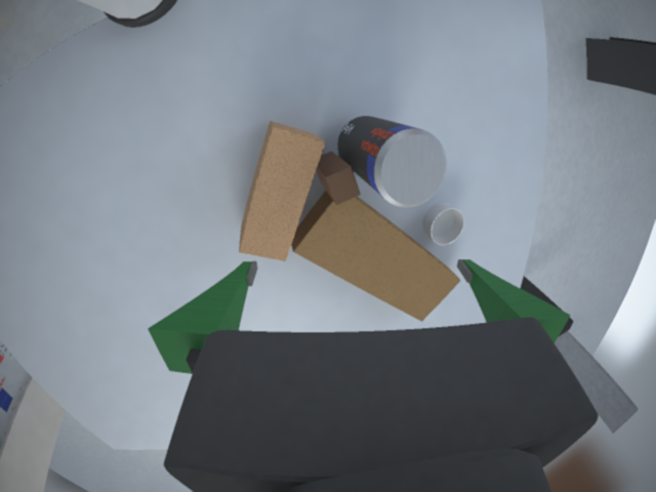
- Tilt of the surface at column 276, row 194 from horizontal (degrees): 0
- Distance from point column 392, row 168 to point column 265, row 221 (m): 0.129
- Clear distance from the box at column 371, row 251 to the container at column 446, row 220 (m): 0.017
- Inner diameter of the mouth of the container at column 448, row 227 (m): 0.053
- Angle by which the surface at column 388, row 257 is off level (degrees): 0
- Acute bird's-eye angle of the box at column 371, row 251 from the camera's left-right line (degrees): 38
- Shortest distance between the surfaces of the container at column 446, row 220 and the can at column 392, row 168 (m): 0.098
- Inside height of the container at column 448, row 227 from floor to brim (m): 0.022
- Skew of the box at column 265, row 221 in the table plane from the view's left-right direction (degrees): 70
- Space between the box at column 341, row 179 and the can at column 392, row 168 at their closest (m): 0.006
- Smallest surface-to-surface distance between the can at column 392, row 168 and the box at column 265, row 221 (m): 0.027
